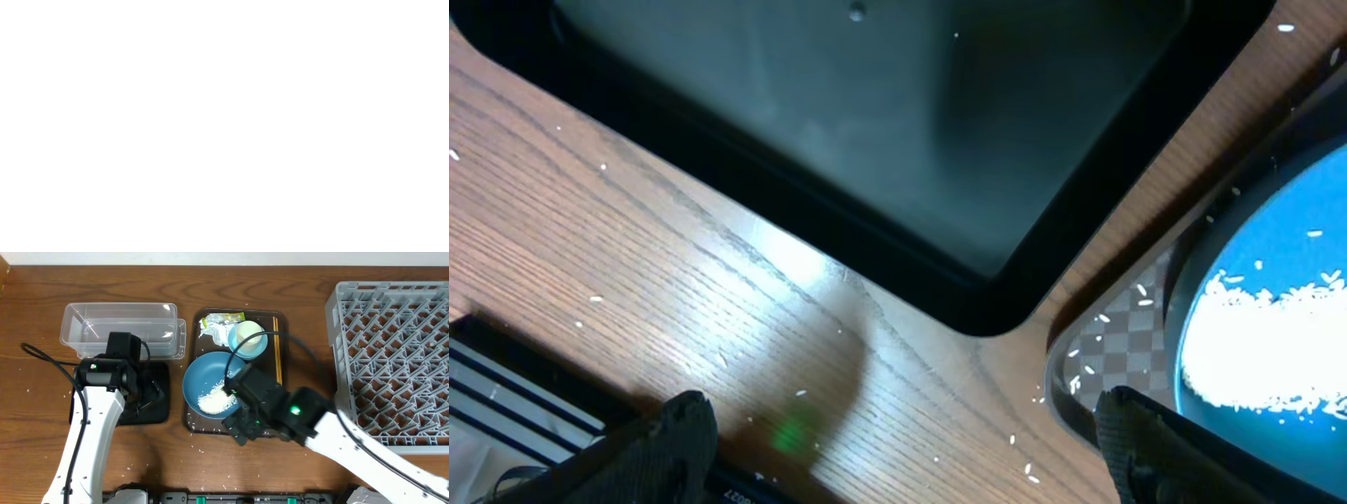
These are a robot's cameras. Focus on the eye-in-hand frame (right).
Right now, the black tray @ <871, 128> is 15.4 centimeters from the gripper tips.
